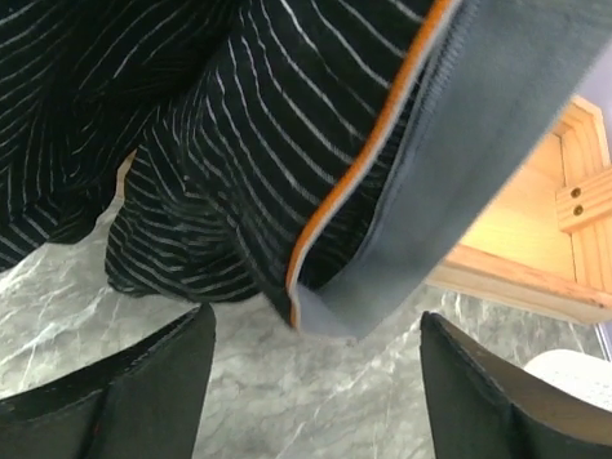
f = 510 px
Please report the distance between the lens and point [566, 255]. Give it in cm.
49.6 cm
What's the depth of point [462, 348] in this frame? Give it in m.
0.107 m
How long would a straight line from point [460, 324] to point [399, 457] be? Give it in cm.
12.2 cm
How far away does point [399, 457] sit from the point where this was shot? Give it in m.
0.344 m
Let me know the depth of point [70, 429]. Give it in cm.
7.1 cm
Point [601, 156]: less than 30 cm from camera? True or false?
False
